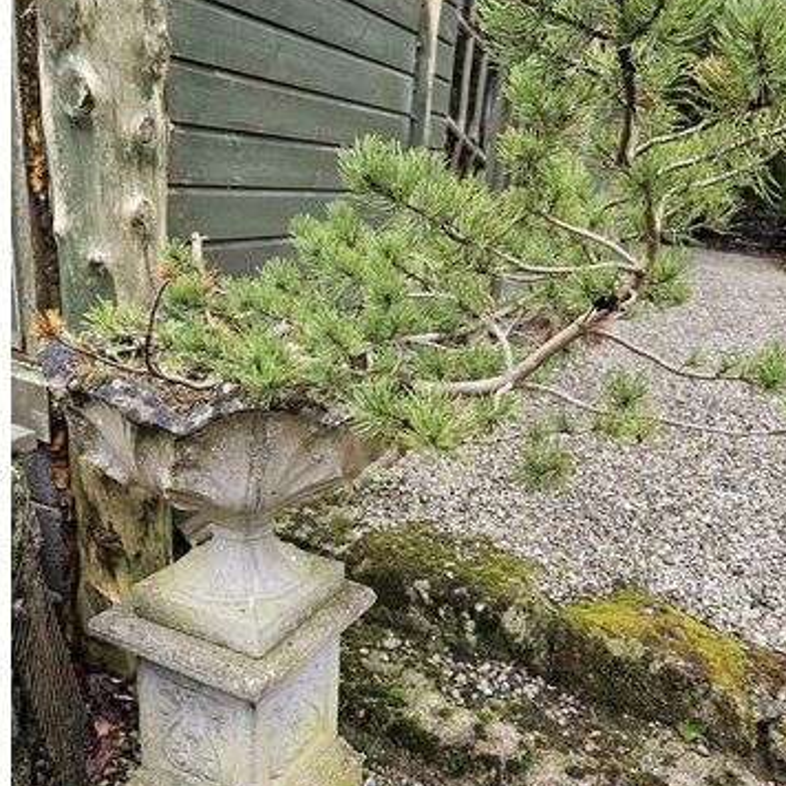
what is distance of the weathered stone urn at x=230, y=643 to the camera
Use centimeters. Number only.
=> 130.1
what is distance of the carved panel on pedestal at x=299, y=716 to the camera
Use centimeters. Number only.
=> 143.4
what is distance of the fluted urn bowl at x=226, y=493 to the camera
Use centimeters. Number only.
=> 117.8
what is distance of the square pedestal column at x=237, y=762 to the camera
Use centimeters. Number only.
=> 134.5
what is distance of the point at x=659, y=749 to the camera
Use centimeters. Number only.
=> 164.6
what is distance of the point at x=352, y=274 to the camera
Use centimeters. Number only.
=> 120.5
